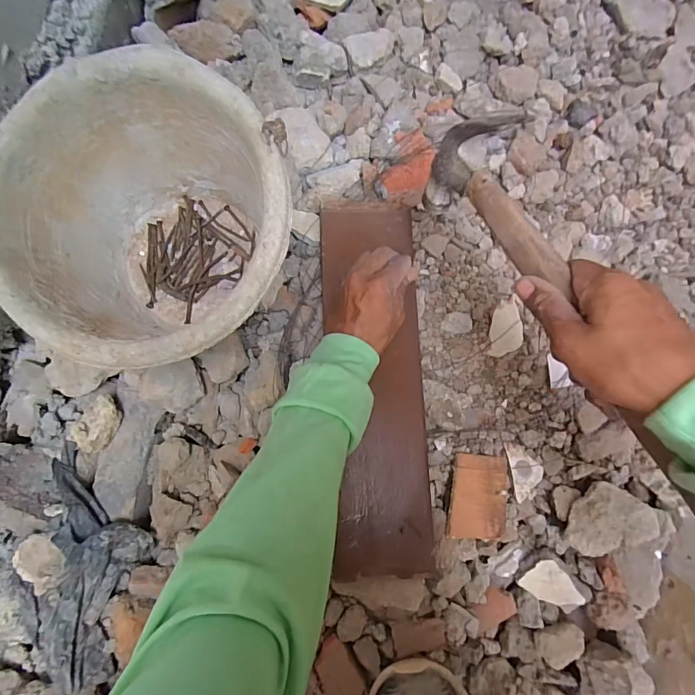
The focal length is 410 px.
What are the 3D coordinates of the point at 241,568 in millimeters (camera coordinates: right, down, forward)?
(-62, 129, 232)

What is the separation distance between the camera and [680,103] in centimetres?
57.4

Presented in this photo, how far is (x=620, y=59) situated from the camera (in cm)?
59.3

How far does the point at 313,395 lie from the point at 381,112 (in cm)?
41.9

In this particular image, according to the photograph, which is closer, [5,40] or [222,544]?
[222,544]

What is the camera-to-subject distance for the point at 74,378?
1.474 ft

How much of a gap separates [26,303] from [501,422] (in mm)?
477

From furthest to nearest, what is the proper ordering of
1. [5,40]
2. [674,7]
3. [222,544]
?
1. [674,7]
2. [5,40]
3. [222,544]

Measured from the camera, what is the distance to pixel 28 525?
0.416 m

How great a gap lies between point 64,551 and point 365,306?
403 mm

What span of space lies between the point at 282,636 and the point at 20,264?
0.347 metres

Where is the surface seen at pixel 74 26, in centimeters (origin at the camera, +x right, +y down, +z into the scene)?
(-30.3, -35.3, 45.7)

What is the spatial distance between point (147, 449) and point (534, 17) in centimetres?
75.9

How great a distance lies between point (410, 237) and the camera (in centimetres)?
49.4

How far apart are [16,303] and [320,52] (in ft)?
1.532

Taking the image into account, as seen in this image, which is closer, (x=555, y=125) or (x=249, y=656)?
(x=249, y=656)

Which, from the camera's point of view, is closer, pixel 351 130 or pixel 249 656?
pixel 249 656

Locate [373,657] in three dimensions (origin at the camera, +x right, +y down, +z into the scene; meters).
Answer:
(0.027, 0.333, 0.431)

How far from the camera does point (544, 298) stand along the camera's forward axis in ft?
0.942

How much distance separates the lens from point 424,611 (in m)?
0.447

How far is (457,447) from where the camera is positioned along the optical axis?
1.585ft

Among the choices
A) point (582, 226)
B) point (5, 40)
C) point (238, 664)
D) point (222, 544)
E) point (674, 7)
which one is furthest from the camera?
point (674, 7)

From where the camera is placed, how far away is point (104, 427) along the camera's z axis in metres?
0.442
